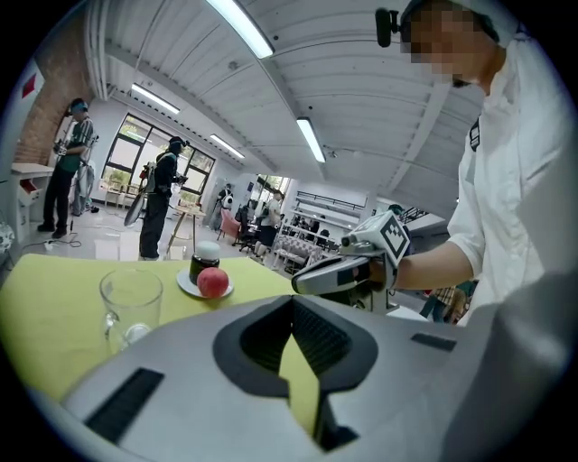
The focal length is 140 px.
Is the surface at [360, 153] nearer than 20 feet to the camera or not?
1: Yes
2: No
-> 1
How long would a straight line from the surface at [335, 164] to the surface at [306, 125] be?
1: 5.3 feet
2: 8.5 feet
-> 1
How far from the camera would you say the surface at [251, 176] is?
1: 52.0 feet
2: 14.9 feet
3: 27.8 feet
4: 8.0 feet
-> 2
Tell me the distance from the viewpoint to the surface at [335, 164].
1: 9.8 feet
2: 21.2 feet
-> 1
